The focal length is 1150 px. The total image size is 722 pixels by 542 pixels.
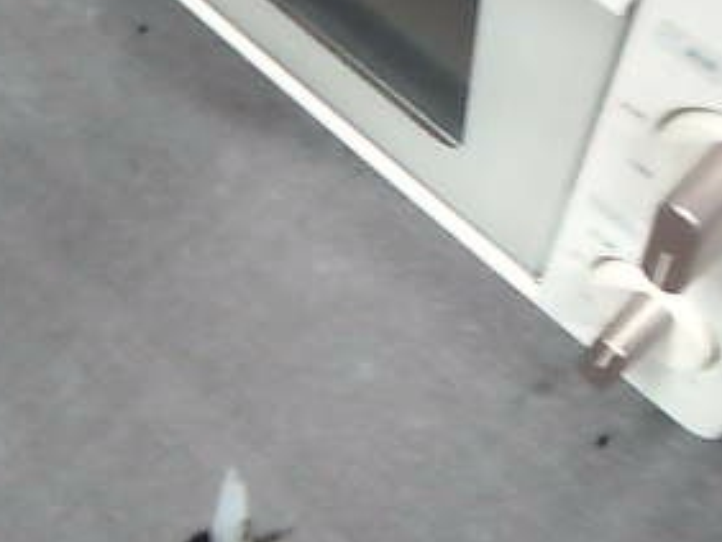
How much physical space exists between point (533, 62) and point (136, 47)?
0.682ft

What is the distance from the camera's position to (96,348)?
378 mm

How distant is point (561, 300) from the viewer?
1.097 feet

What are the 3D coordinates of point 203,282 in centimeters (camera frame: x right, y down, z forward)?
(-5.3, 0.4, 38.6)

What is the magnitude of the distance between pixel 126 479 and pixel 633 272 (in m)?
0.174

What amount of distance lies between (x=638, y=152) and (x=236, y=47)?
0.590ft

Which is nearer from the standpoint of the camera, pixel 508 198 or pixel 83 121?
pixel 508 198

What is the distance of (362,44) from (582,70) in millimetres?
91

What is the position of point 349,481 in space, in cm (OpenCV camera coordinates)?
(-0.3, 6.7, 36.1)

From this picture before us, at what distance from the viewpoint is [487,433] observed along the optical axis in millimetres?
367

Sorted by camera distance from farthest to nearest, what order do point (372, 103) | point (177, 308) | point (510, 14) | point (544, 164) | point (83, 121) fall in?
point (83, 121) > point (177, 308) > point (372, 103) > point (544, 164) > point (510, 14)

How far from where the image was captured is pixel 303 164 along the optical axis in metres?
0.401

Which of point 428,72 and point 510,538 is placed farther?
point 510,538

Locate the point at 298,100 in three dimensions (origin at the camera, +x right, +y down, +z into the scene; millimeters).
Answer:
(-22, -60, 410)

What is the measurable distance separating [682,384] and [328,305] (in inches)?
4.65

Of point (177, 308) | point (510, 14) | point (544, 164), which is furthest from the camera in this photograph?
point (177, 308)

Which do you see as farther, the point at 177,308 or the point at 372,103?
the point at 177,308

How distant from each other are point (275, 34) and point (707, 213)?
7.04 inches

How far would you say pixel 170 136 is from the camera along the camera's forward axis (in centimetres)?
40.6

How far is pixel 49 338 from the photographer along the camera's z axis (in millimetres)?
380

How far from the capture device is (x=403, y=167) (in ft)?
1.172

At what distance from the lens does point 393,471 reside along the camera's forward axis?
363mm

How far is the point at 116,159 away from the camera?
40.3 cm
